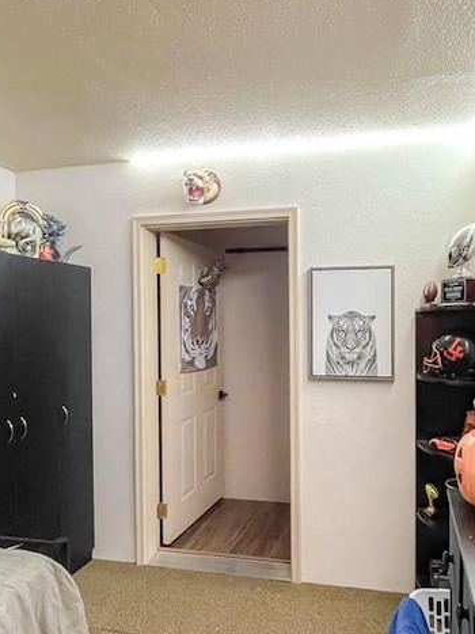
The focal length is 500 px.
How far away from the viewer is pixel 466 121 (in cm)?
245

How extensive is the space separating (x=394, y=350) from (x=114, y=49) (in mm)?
1889

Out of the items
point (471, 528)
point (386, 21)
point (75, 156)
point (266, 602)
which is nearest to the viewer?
point (471, 528)

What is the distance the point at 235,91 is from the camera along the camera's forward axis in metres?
2.24

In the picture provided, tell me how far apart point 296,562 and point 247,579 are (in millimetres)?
306

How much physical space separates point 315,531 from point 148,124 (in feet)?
7.76

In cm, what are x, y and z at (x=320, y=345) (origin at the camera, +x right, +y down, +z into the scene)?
(48, 17, 278)

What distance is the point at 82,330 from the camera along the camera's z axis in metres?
3.17

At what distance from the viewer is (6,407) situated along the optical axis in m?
2.62

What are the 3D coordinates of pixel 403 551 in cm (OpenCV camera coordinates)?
(92, 130, 264)

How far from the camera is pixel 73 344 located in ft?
10.2

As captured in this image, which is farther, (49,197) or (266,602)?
(49,197)

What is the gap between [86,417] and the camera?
10.4 feet

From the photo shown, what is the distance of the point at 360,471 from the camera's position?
2.71 metres

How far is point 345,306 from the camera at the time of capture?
2740 millimetres

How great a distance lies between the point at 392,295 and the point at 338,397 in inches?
25.3

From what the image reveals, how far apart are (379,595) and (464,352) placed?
148 centimetres

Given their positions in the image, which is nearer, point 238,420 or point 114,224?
point 114,224

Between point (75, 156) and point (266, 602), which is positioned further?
point (75, 156)

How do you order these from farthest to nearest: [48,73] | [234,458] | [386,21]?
[234,458] > [48,73] > [386,21]

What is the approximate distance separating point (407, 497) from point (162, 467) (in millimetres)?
1562

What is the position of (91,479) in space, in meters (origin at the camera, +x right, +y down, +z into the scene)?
(-0.89, 1.02, 3.21)

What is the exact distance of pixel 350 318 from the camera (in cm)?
273
